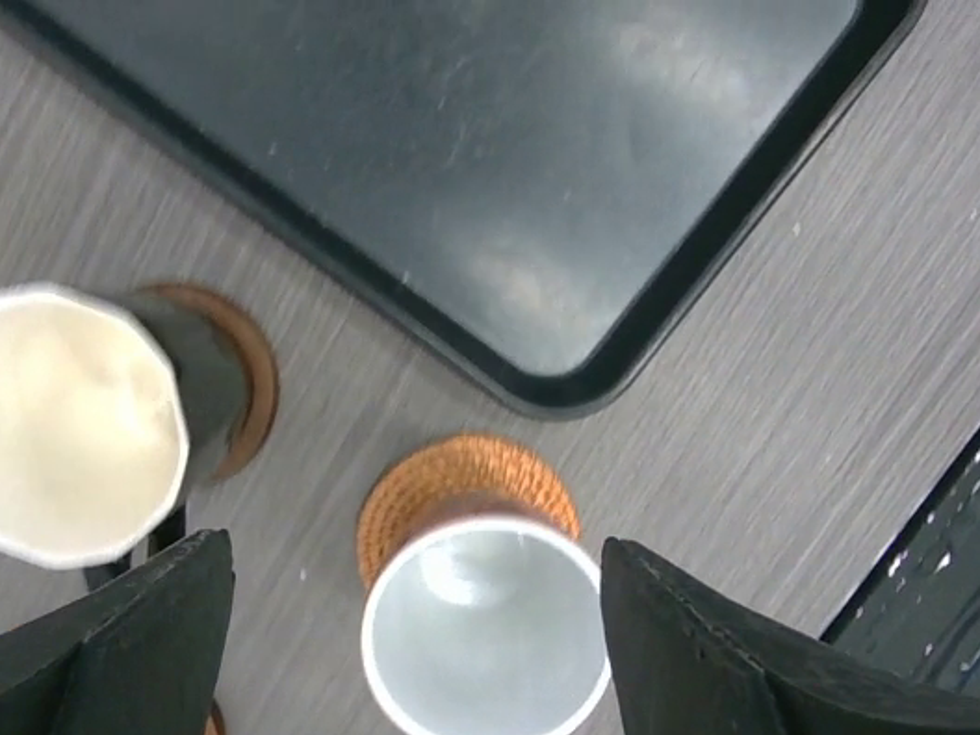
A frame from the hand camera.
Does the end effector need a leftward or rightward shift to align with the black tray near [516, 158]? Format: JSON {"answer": "right"}
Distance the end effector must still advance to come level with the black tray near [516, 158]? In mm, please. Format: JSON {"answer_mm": 224}
